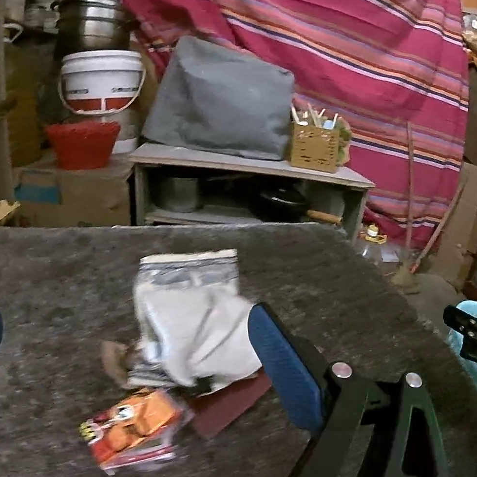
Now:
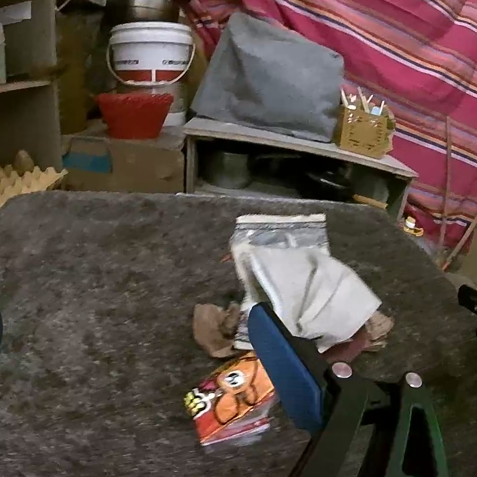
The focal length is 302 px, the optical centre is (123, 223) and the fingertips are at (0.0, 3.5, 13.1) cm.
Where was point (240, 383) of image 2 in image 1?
[129, 417]
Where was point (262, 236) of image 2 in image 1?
[166, 275]
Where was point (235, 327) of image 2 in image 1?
[133, 363]
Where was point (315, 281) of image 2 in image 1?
[209, 321]
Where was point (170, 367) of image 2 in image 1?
[83, 397]
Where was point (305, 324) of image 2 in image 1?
[193, 365]
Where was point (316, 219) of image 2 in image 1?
[226, 255]
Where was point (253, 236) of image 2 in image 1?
[157, 276]
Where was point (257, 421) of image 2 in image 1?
[159, 450]
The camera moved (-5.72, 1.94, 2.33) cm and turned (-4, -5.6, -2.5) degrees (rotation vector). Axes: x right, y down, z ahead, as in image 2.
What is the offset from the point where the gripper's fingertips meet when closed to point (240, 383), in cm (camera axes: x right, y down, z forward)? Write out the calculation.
In image 1: (129, 417)
Lens distortion: too large to triangulate
Estimated depth ≈ 15.9 cm
Right of the camera ≈ 7.3 cm
Down from the camera ≈ 10.0 cm
From the fingertips = (right, down, depth) − fingertips = (7.3, 10.0, 15.9) − (0.0, 3.5, 13.1) = (7.3, 6.5, 2.8) cm
Would closing now pinch that exact spot? no
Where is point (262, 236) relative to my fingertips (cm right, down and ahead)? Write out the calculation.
In image 1: (166, 275)
Lens distortion: too large to triangulate
Estimated depth ≈ 24.0 cm
Right of the camera ≈ 12.0 cm
Down from the camera ≈ 1.1 cm
From the fingertips = (right, down, depth) − fingertips = (12.0, 1.1, 24.0) − (0.0, 3.5, 13.1) = (12.0, -2.4, 10.9) cm
Would closing now pinch that exact spot? no
